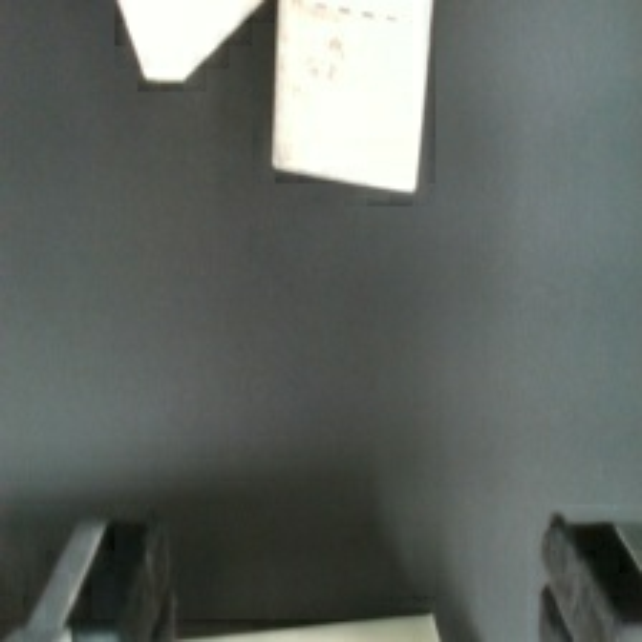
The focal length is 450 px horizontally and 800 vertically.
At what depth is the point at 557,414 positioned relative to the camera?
0.139 meters

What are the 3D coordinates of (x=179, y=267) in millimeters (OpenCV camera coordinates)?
(-40, -7, 124)

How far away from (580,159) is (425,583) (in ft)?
0.277

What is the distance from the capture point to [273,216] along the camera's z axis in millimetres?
124

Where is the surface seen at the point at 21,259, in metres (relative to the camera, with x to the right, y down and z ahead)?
(-0.081, -0.008, 0.121)

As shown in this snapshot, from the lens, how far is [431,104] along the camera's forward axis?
123mm

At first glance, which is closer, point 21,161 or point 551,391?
point 21,161

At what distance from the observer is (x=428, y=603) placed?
14.5 centimetres

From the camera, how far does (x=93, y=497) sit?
0.132 metres

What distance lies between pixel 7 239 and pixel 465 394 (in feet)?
0.426

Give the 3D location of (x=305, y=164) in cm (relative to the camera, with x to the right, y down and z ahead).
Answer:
(-0.4, -1.8, 9.3)

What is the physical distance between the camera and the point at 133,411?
130mm

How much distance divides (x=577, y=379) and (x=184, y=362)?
11.7cm

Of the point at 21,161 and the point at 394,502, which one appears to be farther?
the point at 394,502

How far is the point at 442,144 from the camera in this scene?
124 millimetres

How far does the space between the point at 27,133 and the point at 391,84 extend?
0.306 feet

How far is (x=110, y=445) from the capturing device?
13.0cm

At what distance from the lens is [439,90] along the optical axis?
4.81 inches

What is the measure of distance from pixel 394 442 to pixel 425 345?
0.019m
